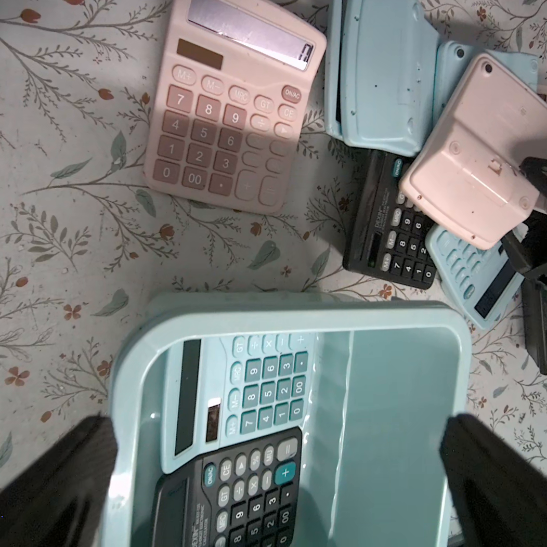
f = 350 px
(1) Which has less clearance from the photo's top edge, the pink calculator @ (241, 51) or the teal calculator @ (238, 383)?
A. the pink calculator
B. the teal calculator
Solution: A
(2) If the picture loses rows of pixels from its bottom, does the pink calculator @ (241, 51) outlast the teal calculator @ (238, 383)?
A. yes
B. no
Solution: A
